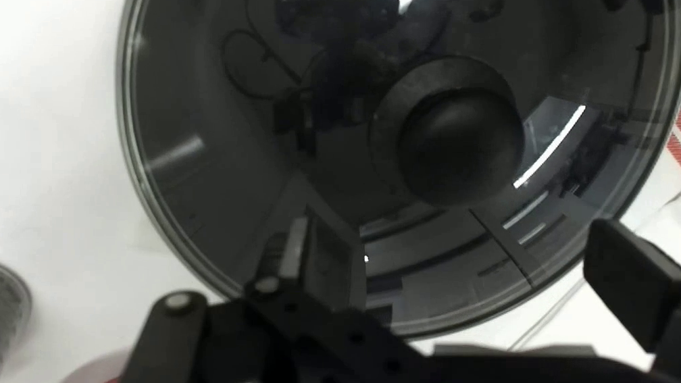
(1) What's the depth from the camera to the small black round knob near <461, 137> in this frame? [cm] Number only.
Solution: 17.8
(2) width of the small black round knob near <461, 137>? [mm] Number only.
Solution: 48
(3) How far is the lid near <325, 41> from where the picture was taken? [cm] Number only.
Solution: 29.4
